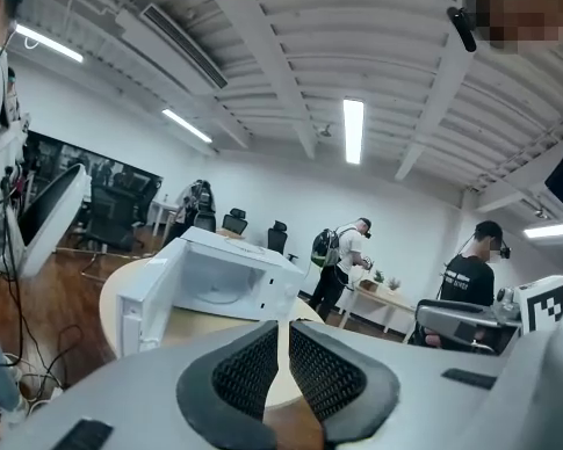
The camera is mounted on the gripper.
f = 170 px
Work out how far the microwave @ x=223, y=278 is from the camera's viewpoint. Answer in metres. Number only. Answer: 0.793
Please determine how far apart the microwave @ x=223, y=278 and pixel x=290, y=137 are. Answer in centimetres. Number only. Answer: 343.0
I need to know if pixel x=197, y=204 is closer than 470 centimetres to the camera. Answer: Yes
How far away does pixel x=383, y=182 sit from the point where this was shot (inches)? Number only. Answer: 113.7
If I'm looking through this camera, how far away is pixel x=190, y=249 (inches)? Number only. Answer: 19.9
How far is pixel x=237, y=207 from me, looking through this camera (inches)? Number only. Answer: 153.6
